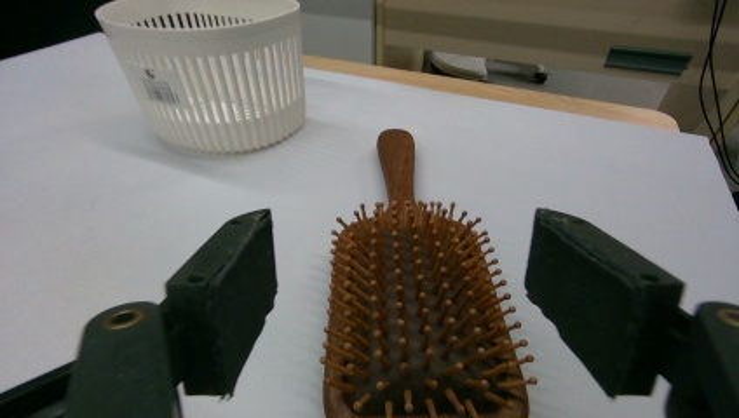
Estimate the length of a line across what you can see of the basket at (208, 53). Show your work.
Real span ≈ 13.2 cm
Edge pixels: (128, 76), (302, 76)
Span in pixels = 302 - 128 = 174 px
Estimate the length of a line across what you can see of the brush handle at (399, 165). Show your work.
Real span ≈ 2.4 cm
Edge pixels: (380, 165), (413, 165)
Span in pixels = 413 - 380 = 33 px
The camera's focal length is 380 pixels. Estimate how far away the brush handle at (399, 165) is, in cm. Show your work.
Depth = focal length * real span / span in pixels = 380 * 2.4 / 33 = 27.6 cm
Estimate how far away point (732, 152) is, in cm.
130.6
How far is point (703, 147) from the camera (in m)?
0.320
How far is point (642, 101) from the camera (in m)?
1.580
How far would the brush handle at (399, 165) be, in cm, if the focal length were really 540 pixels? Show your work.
Depth = focal length * real span / span in pixels = 540 * 2.4 / 33 = 39.3 cm
